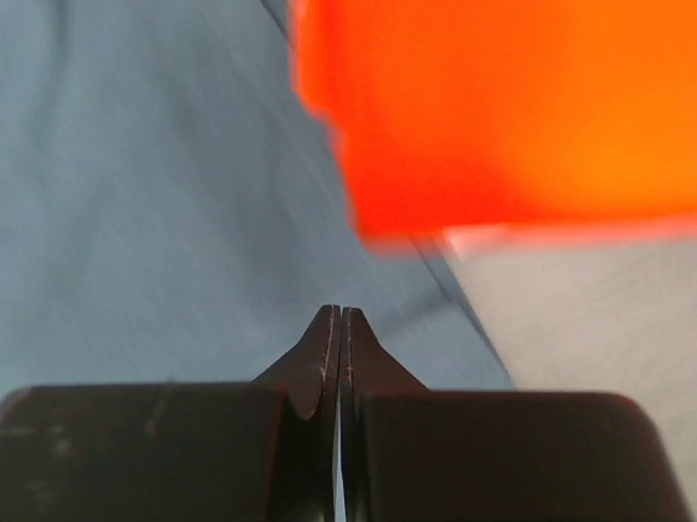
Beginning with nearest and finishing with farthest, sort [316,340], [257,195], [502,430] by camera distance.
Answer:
[502,430] < [316,340] < [257,195]

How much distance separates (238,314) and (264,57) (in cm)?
11.7

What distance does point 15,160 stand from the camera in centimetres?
21.6

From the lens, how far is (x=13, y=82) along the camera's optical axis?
210mm

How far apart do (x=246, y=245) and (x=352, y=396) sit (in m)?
0.15

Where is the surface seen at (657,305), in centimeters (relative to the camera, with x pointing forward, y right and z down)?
(21.9, 14.4, 2.1)

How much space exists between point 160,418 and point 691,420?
274mm

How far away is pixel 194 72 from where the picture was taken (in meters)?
0.21

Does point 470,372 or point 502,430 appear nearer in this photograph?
point 502,430

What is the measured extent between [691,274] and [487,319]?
95 millimetres

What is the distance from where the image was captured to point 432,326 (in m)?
0.23

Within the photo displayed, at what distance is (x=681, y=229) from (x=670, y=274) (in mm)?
21

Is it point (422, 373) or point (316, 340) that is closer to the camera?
point (316, 340)

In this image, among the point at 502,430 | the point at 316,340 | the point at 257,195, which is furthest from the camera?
the point at 257,195

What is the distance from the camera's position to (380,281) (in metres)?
0.22

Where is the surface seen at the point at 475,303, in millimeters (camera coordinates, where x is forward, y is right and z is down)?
(222, 59, 20)

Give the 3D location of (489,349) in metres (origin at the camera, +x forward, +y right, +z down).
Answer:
(0.226, 0.067, 0.042)

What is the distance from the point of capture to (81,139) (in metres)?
0.21

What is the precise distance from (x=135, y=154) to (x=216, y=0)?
7.6 centimetres

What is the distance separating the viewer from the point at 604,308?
220mm

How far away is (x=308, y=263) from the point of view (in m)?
0.22

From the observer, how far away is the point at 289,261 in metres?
0.22
